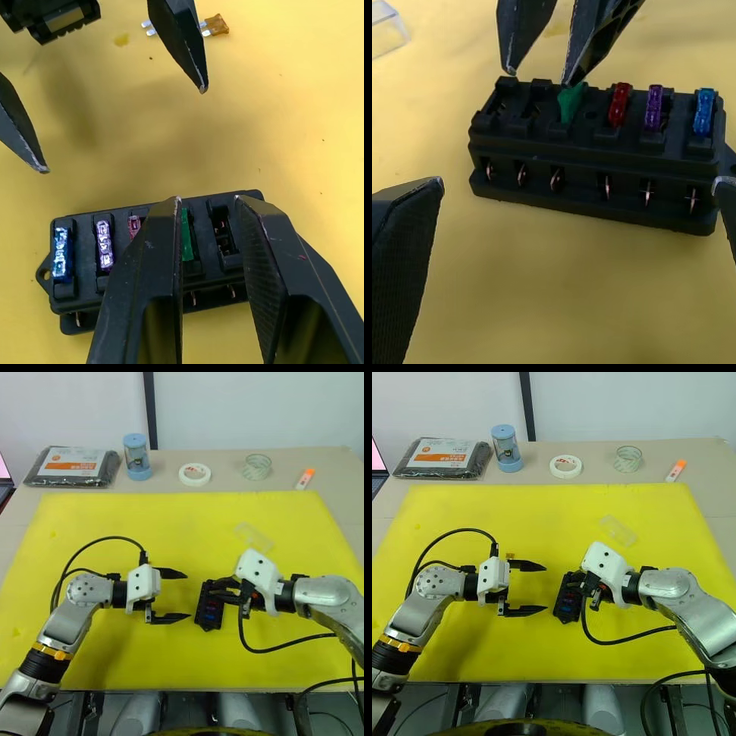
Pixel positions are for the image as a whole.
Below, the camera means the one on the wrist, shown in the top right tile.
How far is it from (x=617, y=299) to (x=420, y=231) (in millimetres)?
73

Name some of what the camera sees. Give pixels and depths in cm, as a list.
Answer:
- red fuse (621, 101): 14.3 cm
- green fuse (570, 103): 14.9 cm
- purple fuse (654, 105): 13.8 cm
- blue fuse (705, 110): 13.3 cm

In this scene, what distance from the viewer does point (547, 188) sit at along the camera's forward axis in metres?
0.159

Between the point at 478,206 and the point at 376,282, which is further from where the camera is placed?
the point at 478,206

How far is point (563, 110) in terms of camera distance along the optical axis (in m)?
0.150

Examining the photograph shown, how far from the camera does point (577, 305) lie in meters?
0.132

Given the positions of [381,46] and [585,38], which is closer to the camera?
[585,38]

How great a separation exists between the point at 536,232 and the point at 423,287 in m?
0.073

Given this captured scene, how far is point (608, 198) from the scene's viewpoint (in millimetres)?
152

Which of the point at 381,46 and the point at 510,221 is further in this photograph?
the point at 381,46

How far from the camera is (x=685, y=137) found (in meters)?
0.135

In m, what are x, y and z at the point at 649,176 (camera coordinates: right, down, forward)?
(0.033, -0.002, 0.138)

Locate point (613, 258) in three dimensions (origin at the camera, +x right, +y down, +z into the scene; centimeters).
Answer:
(2.1, 2.7, 14.5)

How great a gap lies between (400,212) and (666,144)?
3.61 inches

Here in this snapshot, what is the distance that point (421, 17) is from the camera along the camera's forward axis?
0.944 feet

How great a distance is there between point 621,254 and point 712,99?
2.46 inches

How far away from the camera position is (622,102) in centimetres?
14.3

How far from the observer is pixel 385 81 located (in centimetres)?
24.1
